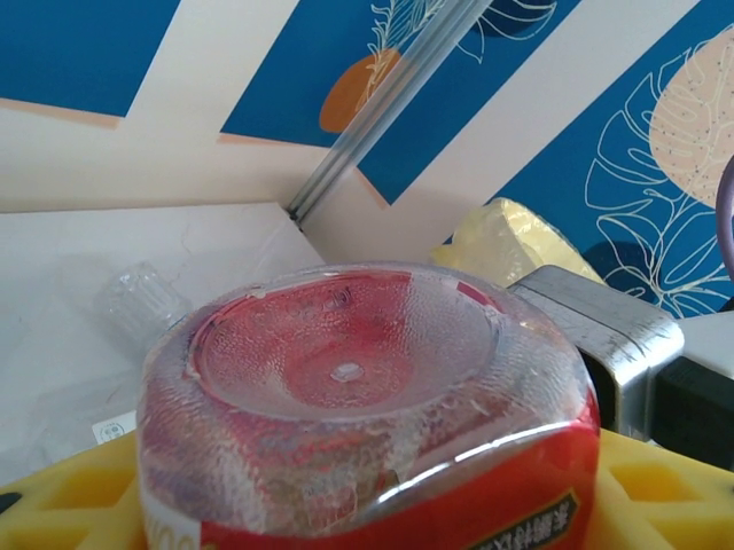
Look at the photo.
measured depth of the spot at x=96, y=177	19 inches
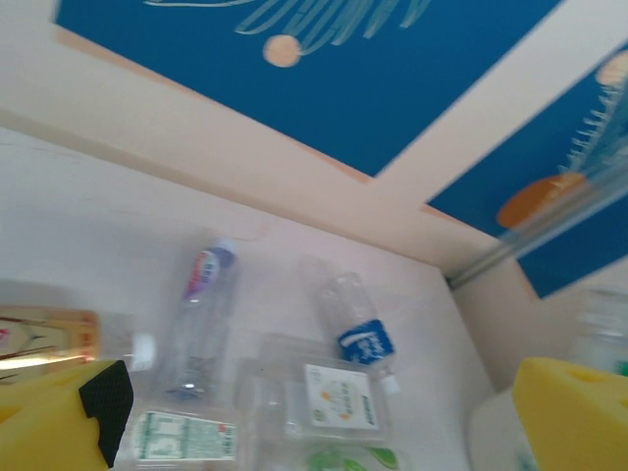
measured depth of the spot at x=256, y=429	14 inches
